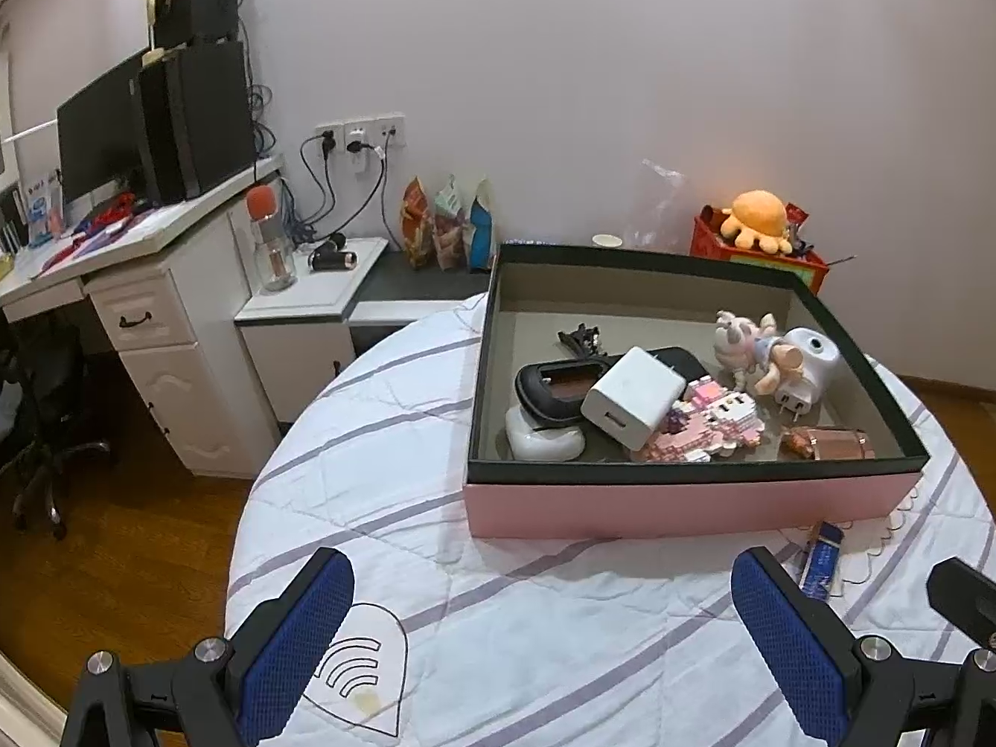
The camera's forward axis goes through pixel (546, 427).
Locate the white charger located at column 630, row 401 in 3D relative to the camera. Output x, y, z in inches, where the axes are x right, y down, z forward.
(1.9, -0.4, 9.2)
